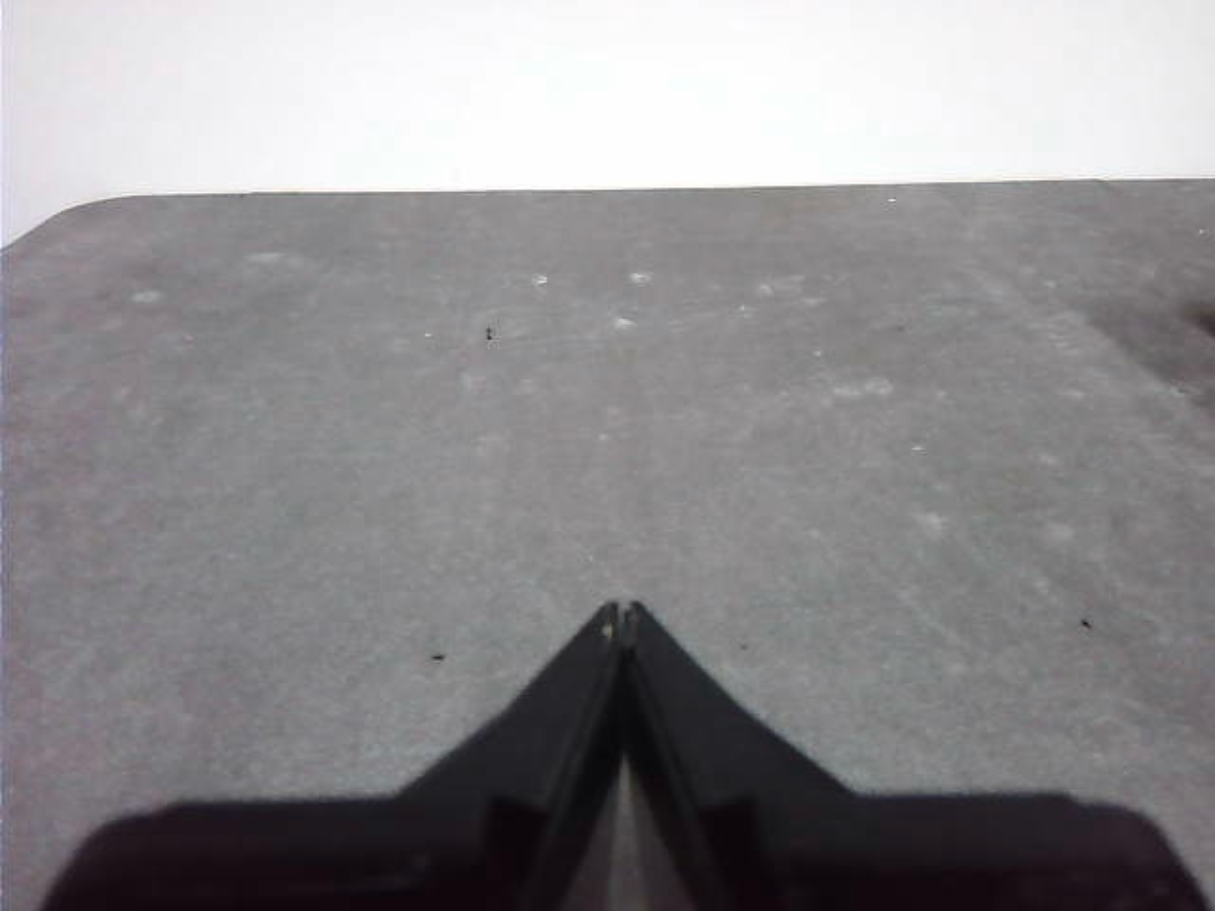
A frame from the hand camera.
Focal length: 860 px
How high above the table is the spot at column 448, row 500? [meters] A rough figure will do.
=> 0.00m.
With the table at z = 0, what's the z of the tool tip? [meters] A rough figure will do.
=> 0.11m.
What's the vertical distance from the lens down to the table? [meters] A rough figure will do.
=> 0.21m.
